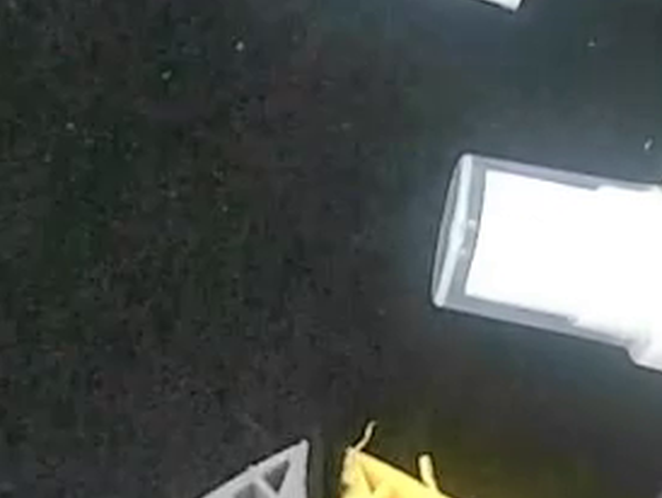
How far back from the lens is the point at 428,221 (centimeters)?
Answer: Looks like 13.5 centimeters.
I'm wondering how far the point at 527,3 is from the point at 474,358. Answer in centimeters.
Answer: Somewhere around 4.5 centimeters.
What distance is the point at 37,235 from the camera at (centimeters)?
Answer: Approximately 13.8 centimeters.
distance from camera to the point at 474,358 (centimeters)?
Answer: About 13.3 centimeters from the camera.
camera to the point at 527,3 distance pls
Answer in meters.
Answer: Its depth is about 0.138 meters.
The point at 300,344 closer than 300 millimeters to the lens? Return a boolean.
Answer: true
